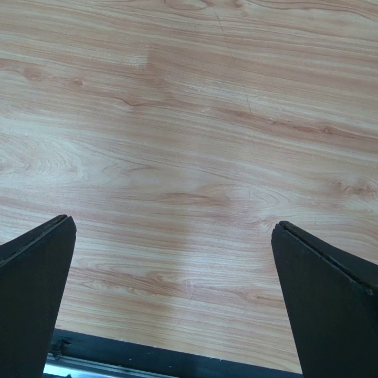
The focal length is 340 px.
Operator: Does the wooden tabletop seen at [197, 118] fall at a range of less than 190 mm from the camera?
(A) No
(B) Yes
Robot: (A)
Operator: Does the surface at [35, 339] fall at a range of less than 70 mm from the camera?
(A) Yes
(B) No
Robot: (B)
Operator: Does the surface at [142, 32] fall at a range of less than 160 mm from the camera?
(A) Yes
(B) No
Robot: (B)
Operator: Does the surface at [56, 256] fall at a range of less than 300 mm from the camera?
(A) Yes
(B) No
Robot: (A)
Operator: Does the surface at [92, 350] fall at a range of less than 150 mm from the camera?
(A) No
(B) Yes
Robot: (A)
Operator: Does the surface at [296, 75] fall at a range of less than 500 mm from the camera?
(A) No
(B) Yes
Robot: (B)
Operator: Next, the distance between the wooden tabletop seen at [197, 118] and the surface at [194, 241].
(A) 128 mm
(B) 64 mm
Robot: (A)
